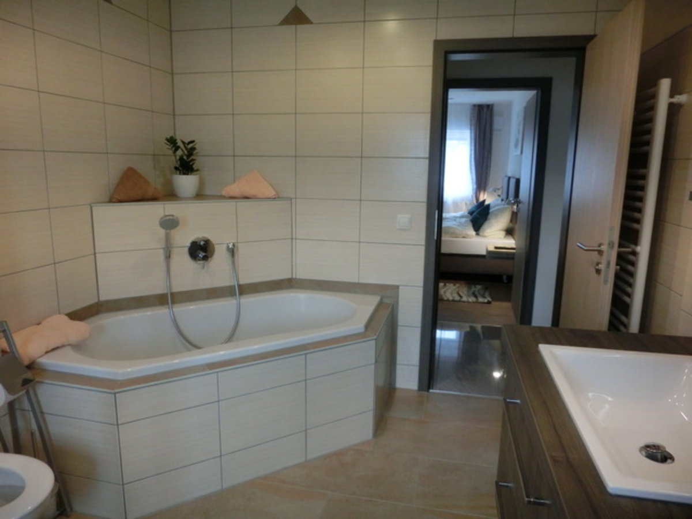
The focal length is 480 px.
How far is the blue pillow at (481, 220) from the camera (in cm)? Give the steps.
Opposite edges: (489, 203), (472, 229)
Physical size ≈ 39.8 cm
Size in pixels = √((489 - 472)² + (229 - 203)²) = 31 px
Depth = focal length × physical size / size in pixels = 480 × 39.8 / 31 = 616.3 cm
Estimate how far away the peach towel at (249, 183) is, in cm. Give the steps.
Opposite edges: (221, 192), (277, 193)
Physical size ≈ 33.6 cm
Size in pixels = √((277 - 221)² + (193 - 192)²) = 56 px
Depth = focal length × physical size / size in pixels = 480 × 33.6 / 56 = 288.0 cm
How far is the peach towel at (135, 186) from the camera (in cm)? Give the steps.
Opposite edges: (110, 195), (161, 195)
Physical size ≈ 27.7 cm
Size in pixels = 161 - 110 = 51 px
Depth = focal length × physical size / size in pixels = 480 × 27.7 / 51 = 260.7 cm
